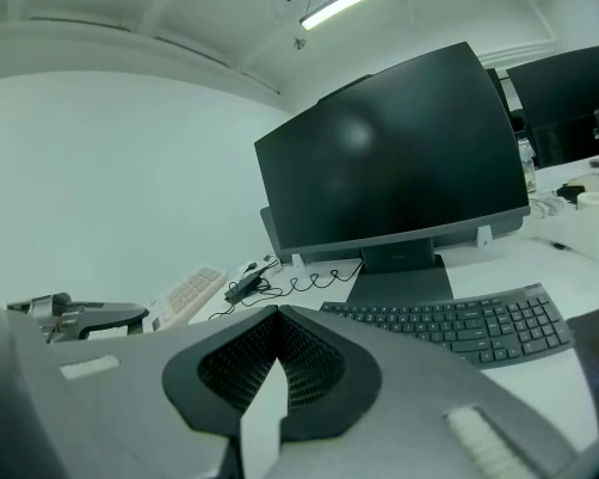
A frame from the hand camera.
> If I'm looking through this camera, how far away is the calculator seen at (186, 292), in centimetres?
The calculator seen at (186, 292) has a depth from the camera of 19.7 centimetres.
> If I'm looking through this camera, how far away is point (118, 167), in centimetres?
Point (118, 167) has a depth from the camera of 78.9 centimetres.
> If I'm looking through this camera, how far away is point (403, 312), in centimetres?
Point (403, 312) has a depth from the camera of 28.0 centimetres.
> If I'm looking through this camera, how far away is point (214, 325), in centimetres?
Point (214, 325) has a depth from the camera of 8.1 centimetres.
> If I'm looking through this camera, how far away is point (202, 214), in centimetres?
Point (202, 214) has a depth from the camera of 125.2 centimetres.
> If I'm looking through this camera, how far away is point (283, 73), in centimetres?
Point (283, 73) has a depth from the camera of 238.3 centimetres.
